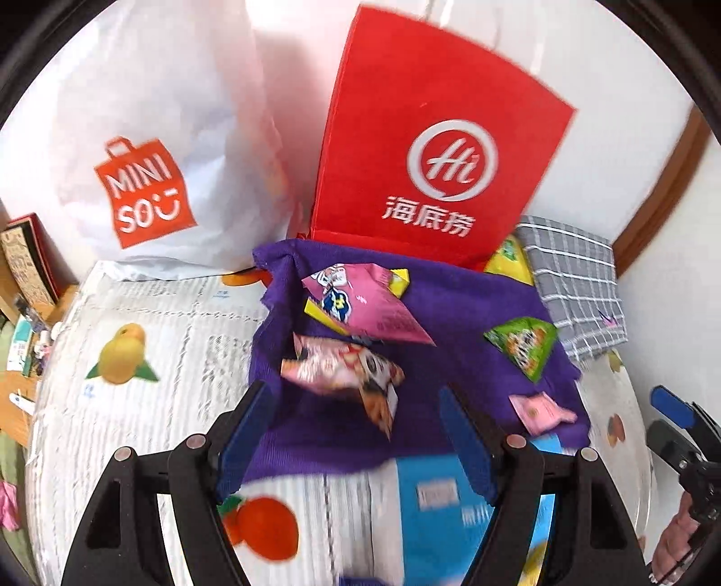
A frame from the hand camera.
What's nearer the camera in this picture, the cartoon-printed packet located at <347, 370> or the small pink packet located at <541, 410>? the cartoon-printed packet
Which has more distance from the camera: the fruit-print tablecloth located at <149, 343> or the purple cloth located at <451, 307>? the purple cloth
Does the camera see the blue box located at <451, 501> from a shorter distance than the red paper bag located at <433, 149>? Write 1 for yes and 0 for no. 1
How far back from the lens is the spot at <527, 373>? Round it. about 26cm
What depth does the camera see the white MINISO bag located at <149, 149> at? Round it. about 13cm
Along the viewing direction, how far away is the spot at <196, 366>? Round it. about 20cm
